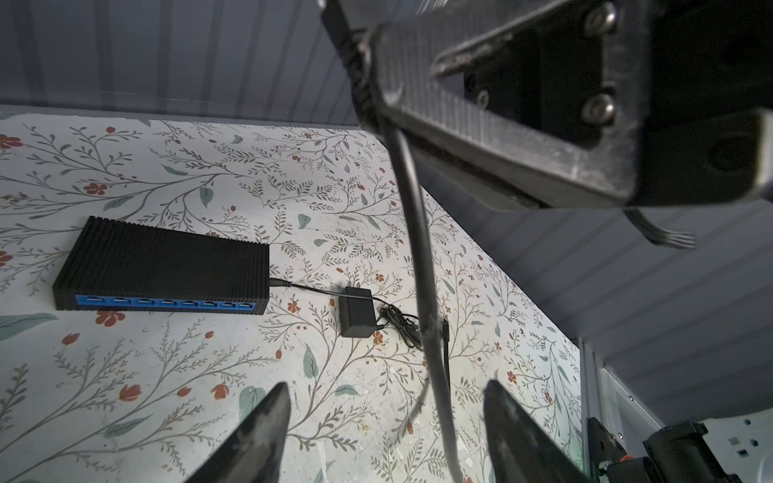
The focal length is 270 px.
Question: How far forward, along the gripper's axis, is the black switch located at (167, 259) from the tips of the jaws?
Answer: 0.143 m

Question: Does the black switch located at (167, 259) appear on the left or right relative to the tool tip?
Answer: left

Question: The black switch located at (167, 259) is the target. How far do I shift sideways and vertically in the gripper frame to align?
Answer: left: 0.186 m; down: 0.029 m

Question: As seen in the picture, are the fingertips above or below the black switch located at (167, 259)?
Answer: below

